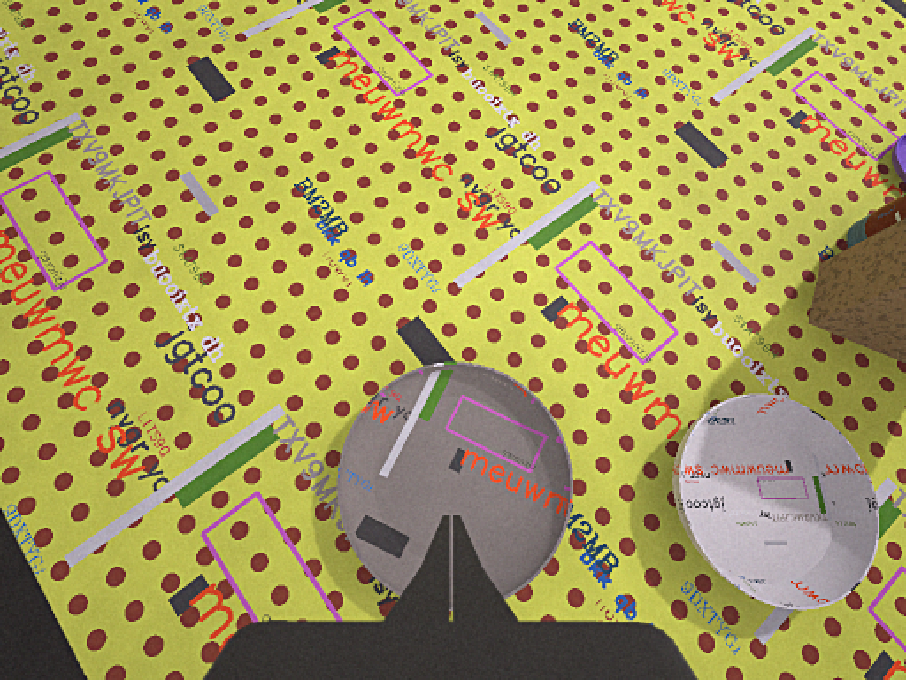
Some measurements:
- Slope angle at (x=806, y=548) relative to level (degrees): 0°
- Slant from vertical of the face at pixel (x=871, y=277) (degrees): 0°
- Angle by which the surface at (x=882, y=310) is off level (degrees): 90°
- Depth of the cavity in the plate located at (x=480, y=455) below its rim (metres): 0.014 m
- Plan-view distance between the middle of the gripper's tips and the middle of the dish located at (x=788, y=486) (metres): 0.194 m
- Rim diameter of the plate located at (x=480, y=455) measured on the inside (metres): 0.132 m
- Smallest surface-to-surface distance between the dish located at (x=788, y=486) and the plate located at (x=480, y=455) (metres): 0.059 m
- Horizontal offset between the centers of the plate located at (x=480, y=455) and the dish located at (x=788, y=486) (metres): 0.185 m
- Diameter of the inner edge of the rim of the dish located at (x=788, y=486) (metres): 0.114 m
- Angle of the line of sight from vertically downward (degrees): 17°
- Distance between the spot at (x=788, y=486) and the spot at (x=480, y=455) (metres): 0.192 m
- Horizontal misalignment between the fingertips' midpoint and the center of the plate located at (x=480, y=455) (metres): 0.016 m
